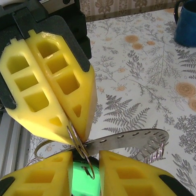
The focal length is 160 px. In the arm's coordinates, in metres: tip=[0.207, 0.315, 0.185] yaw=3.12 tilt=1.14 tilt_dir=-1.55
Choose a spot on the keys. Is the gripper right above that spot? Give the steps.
Keys: at (83, 181)
Where the gripper would land: (86, 159)
Error right in the picture ~ -0.004 m
Error up in the picture ~ -0.007 m
Picture right, in the arm's axes = (cos(yaw), sin(yaw)) = (cos(3.12), sin(3.12)) = (-1.000, 0.022)
Picture up, in the arm's axes = (-sin(yaw), cos(yaw)) = (-0.022, -1.000)
Move = error right * picture right + error up * picture up = -0.004 * (-1.000, 0.022) + (-0.007) * (-0.022, -1.000) = (0.004, 0.007) m
Goal = tip + move = (0.207, 0.315) + (0.004, 0.007) = (0.211, 0.322) m
Distance to move = sqrt(0.004**2 + 0.007**2) = 0.008 m
Lined up (within 0.02 m)? 0.008 < 0.02, so yes
